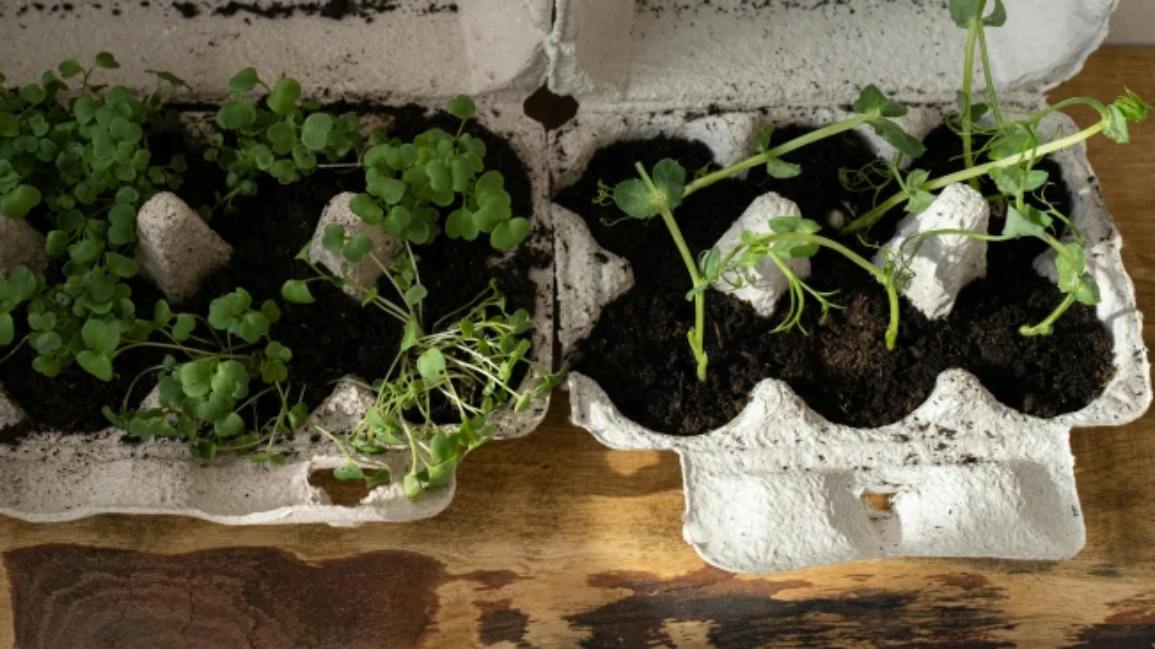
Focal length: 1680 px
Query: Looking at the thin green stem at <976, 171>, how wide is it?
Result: About 0.3 cm
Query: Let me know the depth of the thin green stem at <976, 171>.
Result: About 42.3 cm
